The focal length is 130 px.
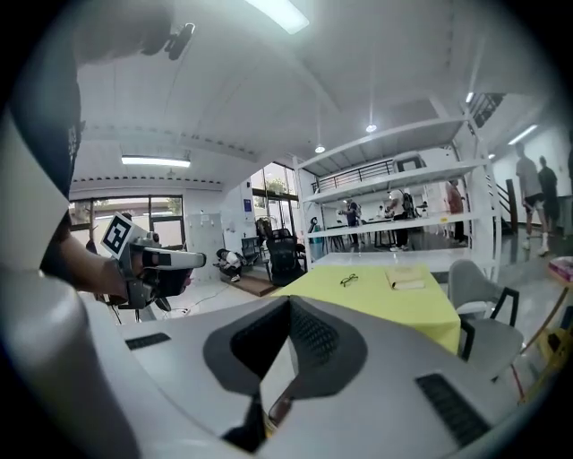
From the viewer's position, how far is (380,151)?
126.1 centimetres

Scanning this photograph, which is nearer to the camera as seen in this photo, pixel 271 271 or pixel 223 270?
pixel 271 271

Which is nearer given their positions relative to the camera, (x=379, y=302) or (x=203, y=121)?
(x=379, y=302)

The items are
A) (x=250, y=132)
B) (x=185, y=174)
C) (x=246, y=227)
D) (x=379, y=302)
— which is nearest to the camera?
(x=379, y=302)

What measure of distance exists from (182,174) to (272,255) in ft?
10.59

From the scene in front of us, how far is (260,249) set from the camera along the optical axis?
5.01m

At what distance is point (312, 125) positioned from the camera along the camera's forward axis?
6.454ft

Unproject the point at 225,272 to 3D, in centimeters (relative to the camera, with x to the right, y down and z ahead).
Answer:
(-166.0, 109.9, 323.1)

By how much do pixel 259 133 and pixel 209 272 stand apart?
349.8cm

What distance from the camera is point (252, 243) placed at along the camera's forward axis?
481.8cm

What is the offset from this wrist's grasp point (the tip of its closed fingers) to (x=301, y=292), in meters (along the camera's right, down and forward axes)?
(0.069, 0.277, 0.563)

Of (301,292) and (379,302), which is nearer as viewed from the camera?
(379,302)

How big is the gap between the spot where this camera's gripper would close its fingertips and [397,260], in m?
1.62

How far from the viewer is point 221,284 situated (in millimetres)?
3015

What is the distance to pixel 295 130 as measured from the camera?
7.075ft

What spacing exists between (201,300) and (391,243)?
14.929 ft

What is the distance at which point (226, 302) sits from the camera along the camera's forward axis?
2.16 m

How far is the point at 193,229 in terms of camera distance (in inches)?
120.95

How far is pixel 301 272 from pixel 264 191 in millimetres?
4783

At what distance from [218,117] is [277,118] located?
923 mm

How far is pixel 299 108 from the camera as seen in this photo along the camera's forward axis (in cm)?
166.7

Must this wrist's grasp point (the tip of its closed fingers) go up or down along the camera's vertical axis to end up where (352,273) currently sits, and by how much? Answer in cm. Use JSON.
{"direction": "down", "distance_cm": 22.5}

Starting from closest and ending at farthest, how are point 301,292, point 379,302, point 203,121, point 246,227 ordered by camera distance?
point 379,302
point 301,292
point 203,121
point 246,227

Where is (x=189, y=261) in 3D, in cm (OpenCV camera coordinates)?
(-15.7, 5.0, 18.2)

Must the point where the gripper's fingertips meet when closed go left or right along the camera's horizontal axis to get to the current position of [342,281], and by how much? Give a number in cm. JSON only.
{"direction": "right", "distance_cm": 30.5}

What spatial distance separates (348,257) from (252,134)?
8.465 ft

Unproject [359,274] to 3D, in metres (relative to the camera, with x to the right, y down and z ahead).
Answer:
(0.431, 0.278, 0.759)
